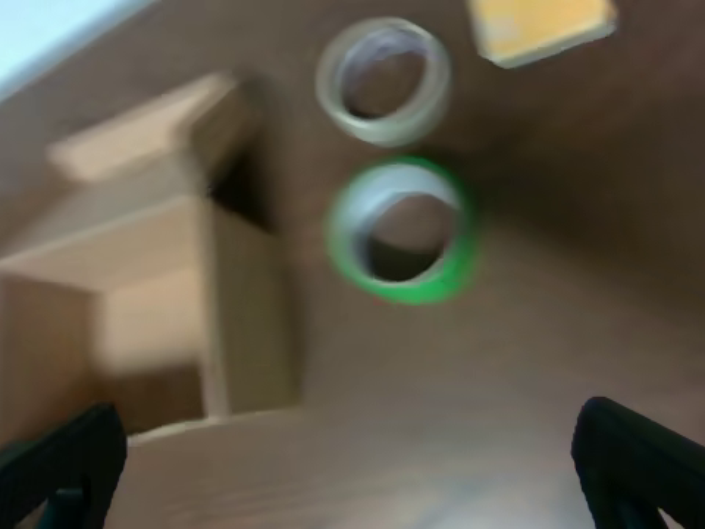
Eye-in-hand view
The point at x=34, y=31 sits 490 mm from the camera.
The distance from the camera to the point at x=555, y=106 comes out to 327 mm.
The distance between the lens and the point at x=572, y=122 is 322 mm.
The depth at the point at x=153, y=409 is 383 mm.
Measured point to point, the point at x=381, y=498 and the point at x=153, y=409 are 197 mm apart.
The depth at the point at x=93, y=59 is 494 mm.
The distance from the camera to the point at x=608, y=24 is 325 mm.
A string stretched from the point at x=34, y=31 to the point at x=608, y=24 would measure 542 mm.
